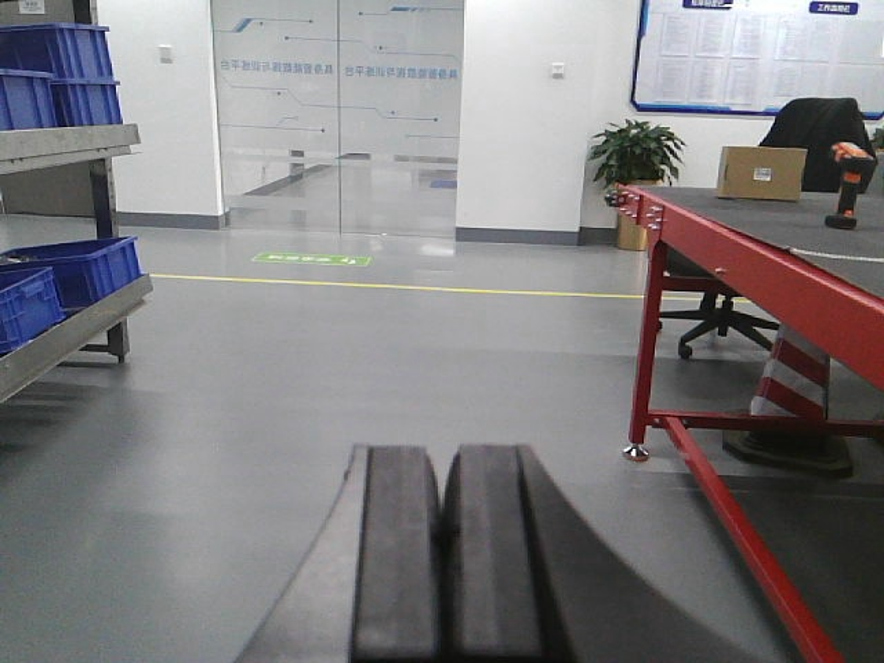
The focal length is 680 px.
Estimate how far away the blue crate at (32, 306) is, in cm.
201.0
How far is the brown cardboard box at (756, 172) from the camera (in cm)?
194.2
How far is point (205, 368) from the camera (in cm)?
264.4
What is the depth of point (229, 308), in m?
3.391
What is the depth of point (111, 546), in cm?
160.1
